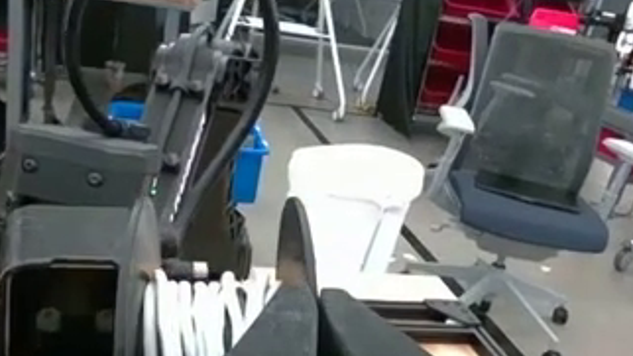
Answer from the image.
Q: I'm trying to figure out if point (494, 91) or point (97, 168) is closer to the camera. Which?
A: point (97, 168)
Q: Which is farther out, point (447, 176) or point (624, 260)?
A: point (624, 260)
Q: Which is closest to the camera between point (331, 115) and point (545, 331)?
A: point (545, 331)
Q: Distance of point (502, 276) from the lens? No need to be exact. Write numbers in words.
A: two hundred fifty-six centimetres
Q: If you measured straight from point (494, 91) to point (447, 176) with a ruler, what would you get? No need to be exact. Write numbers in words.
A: thirty-six centimetres
